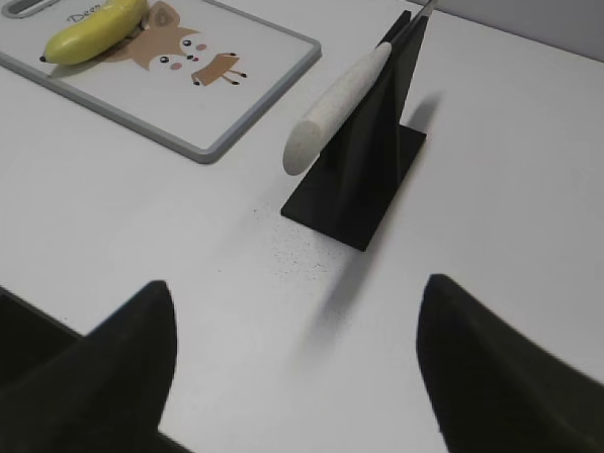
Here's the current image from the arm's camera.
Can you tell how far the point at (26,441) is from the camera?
around 2.4 inches
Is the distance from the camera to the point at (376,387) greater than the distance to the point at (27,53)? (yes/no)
no
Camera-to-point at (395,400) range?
around 12.8 inches
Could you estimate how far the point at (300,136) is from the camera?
around 10.2 inches
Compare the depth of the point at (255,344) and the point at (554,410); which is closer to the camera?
the point at (554,410)
